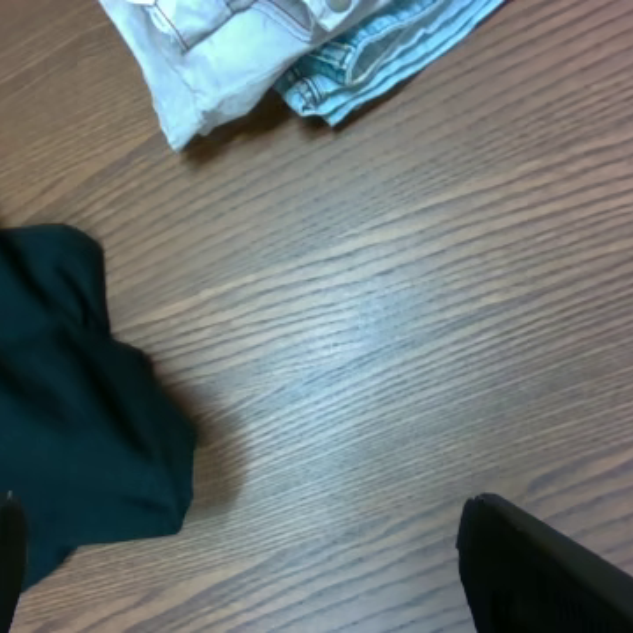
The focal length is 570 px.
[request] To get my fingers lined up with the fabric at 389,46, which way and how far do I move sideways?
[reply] Right: 8.5 centimeters
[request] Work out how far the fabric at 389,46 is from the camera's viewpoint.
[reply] 33.3 centimeters
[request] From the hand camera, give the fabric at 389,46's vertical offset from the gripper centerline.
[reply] Up: 7.6 centimeters
